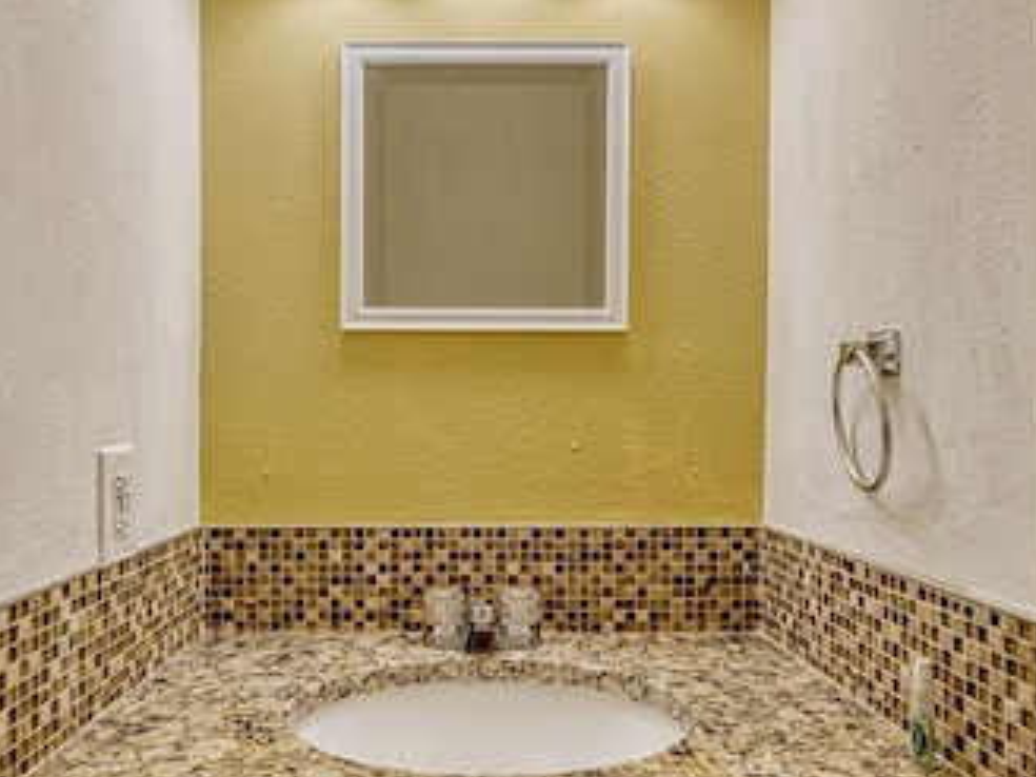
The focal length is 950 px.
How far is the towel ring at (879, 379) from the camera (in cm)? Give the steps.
Edges: (884, 329), (869, 496)
Real size ≈ 18.4 cm
Apparent size = √((884 − 869)² + (496 − 329)²) = 168 px
Distance = focal length × real size ÷ apparent size = 950 × 18.4 ÷ 168 = 104.0 cm
